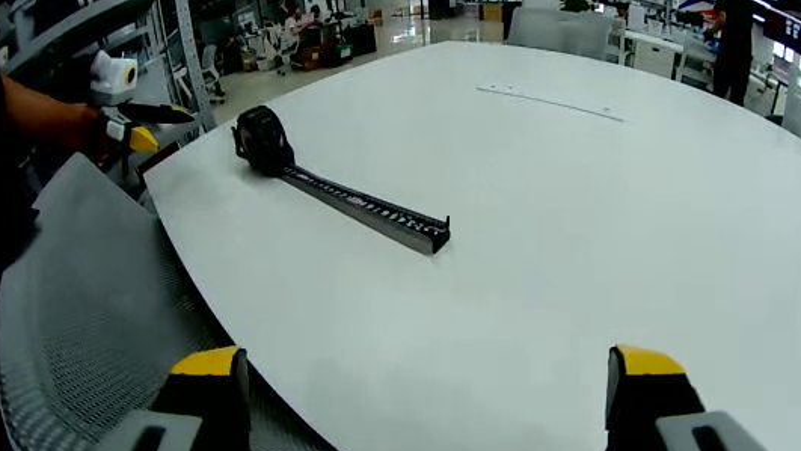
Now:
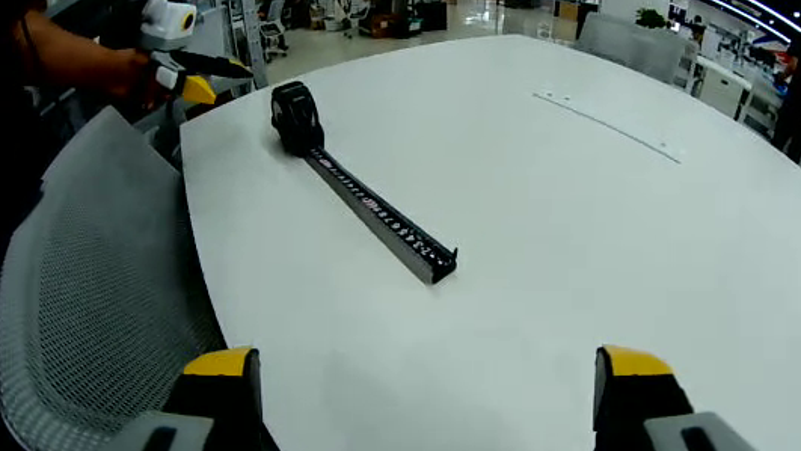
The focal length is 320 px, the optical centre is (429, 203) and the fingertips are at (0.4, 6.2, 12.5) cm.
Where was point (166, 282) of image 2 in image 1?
[163, 307]
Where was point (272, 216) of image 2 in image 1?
[260, 231]
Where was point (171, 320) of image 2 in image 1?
[175, 338]
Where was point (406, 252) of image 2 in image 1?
[400, 233]
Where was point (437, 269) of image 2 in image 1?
[435, 239]
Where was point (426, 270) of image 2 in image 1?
[424, 243]
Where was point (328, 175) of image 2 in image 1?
[306, 186]
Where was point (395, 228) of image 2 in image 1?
[385, 215]
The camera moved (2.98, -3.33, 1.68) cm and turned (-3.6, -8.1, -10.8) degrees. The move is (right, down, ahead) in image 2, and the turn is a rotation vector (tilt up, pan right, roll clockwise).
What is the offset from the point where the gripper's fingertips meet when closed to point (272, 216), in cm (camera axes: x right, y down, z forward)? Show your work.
Same point in image 1: (260, 231)
Lens distortion: too large to triangulate
Depth by eye ≈ 30.1 cm
Right of the camera ≈ -16.2 cm
Down from the camera ≈ 1.4 cm
From the fingertips = (right, down, depth) - fingertips = (-16.2, 1.4, 30.1) - (0.4, 6.2, 12.5) = (-16.6, -4.8, 17.6) cm
Would closing now pinch that exact spot? no
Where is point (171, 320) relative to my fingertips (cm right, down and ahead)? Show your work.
Same point in image 1: (175, 338)
Lens distortion: too large to triangulate
Depth by eye ≈ 18.1 cm
Right of the camera ≈ -20.8 cm
Down from the camera ≈ 9.5 cm
From the fingertips = (right, down, depth) - fingertips = (-20.8, 9.5, 18.1) - (0.4, 6.2, 12.5) = (-21.2, 3.3, 5.6) cm
Would closing now pinch that exact spot? no
